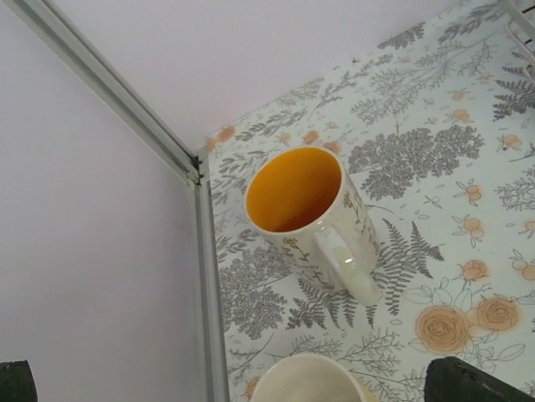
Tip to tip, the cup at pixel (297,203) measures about 13.8 cm.
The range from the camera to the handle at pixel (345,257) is 30.5 cm.
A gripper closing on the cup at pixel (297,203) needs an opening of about 7.8 cm.
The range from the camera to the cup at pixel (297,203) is 40.5 cm.
